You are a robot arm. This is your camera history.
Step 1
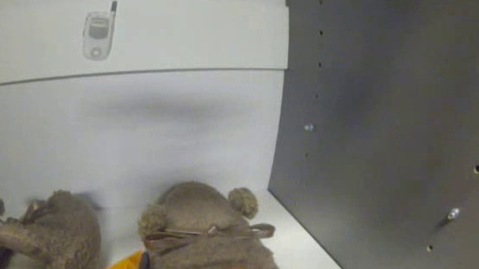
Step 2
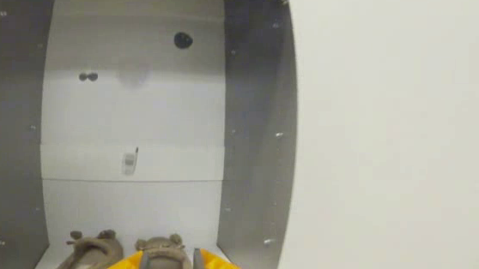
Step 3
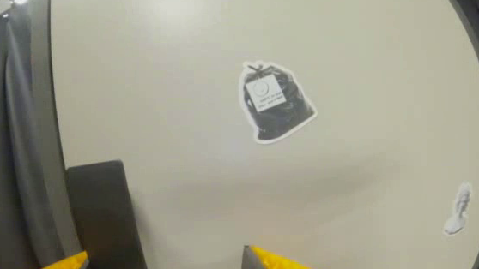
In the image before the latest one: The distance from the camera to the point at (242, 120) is 47.8 centimeters.
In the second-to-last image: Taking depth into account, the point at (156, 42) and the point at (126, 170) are 29.4 centimeters apart.
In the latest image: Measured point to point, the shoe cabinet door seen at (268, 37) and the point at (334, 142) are 7.9 centimeters apart.
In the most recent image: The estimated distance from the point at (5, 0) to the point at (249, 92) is 130.1 centimeters.
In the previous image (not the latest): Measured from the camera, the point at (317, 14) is 25.8 centimeters away.
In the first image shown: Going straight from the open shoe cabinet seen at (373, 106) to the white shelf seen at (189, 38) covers 16.7 centimeters.
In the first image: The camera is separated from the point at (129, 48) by 22.1 centimeters.
